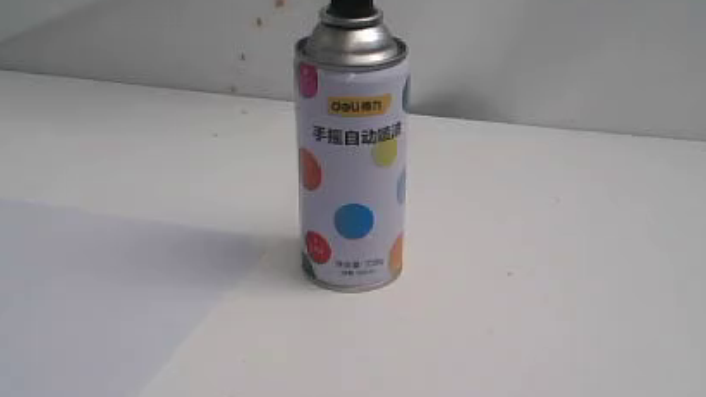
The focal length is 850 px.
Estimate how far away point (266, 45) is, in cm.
70.0
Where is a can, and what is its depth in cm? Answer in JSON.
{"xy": [351, 63], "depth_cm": 40.9}
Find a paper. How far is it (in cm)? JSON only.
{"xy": [0, 327], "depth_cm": 44.3}
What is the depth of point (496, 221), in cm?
55.5
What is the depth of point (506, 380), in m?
0.418
